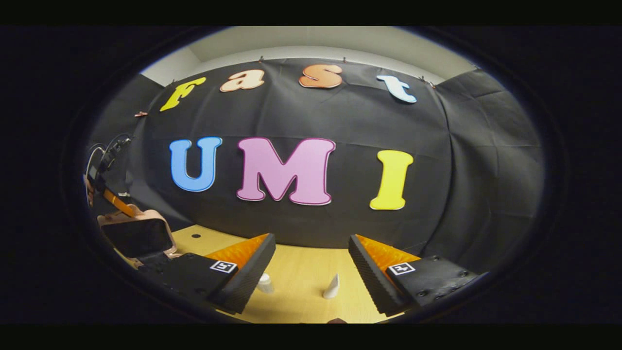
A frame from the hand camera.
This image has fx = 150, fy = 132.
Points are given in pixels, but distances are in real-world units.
The straight-line distance between the spot at pixel (401, 110) and the spot at pixel (293, 214) is 28.8 inches.
Along the camera's viewing axis, the spot at pixel (408, 246) is 23.8 inches out.
The depth of the spot at pixel (225, 213) exceeds that of the spot at pixel (343, 288) by 8.9 inches.
The spot at pixel (401, 110) appears at a camera distance of 19.0 inches.
distance from the spot at pixel (343, 288) to the spot at pixel (408, 246) is roughly 19.2 inches
From the lens, the spot at pixel (329, 189) is about 21.9 inches away.
Straight-line distance, the spot at pixel (225, 213) to the spot at pixel (329, 189): 19.7 inches.
